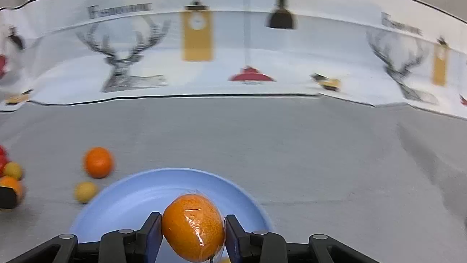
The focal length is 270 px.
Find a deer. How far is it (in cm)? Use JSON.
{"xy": [120, 79], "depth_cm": 50.9}
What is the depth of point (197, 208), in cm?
13.7
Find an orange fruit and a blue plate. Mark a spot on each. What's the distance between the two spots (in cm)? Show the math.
Orange fruit: at (193, 228), depth ≈ 12.9 cm
Blue plate: at (124, 205), depth ≈ 29.4 cm
Gap in the image plane ≈ 8.0 cm
Depth gap = 29.4 - 12.9 = 16.5 cm
Straight-line distance = sqrt(gap in the image plane^2 + depth gap^2) = sqrt(8.0^2 + 16.5^2) = 18.3 cm
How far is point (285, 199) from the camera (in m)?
0.301
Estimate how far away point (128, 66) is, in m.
0.532
